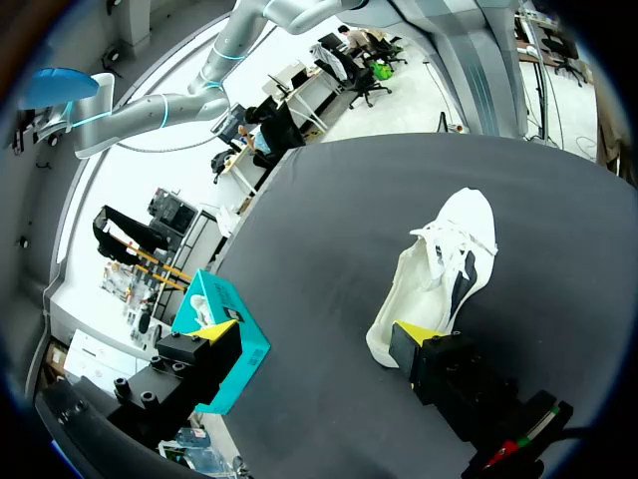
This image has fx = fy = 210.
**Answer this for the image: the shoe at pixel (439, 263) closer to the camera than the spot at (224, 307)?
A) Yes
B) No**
A) Yes

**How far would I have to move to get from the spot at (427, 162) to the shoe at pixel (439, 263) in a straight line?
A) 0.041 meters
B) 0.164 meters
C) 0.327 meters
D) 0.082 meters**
C) 0.327 meters

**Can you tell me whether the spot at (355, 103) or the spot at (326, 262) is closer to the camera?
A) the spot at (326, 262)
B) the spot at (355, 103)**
A) the spot at (326, 262)

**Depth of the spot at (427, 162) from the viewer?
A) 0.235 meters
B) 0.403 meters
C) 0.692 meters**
B) 0.403 meters

